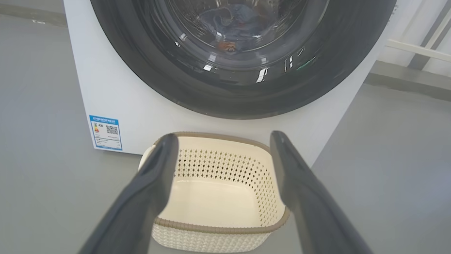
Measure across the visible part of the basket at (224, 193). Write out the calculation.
True size ≈ 23.0 cm
Opposite edges: (215, 252), (234, 137)
Apparent size = √((234 - 215)² + (252 - 137)²) = 117 px
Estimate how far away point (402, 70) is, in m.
1.463
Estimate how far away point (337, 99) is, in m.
0.507
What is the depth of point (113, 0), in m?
0.363
